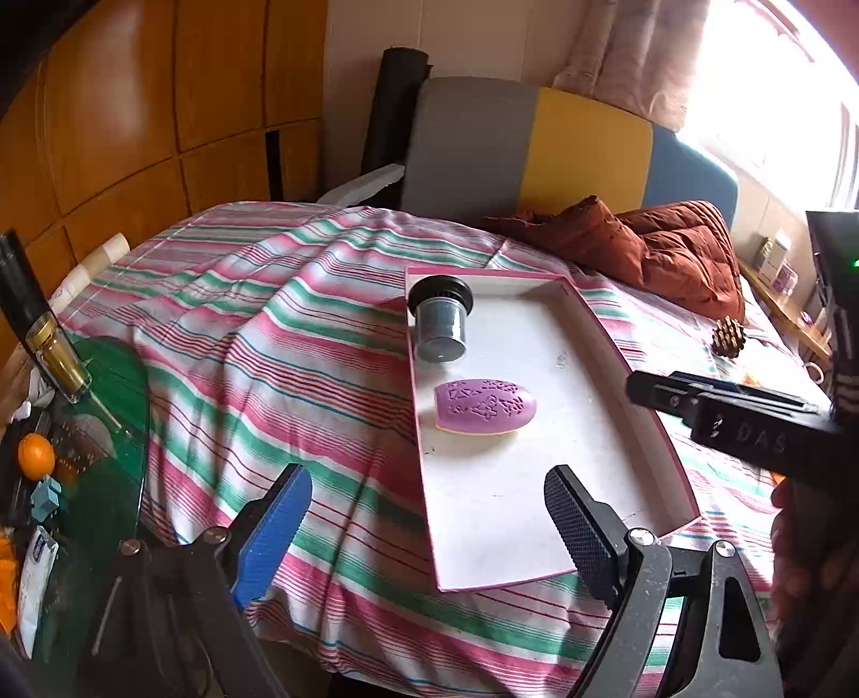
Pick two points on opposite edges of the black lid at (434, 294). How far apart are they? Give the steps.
Real span ≈ 5.4 cm
Endpoints: (408, 295), (472, 294)
Apparent span = sqrt((472 - 408)^2 + (295 - 294)^2) = 64 px
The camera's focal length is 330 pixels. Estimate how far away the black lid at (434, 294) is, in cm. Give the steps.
Depth = focal length * real span / apparent span = 330 * 5.4 / 64 = 27.8 cm
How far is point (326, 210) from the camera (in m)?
0.537
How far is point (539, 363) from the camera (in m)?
0.284
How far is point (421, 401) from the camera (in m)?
0.246
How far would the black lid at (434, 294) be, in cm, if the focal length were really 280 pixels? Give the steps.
Depth = focal length * real span / apparent span = 280 * 5.4 / 64 = 23.6 cm
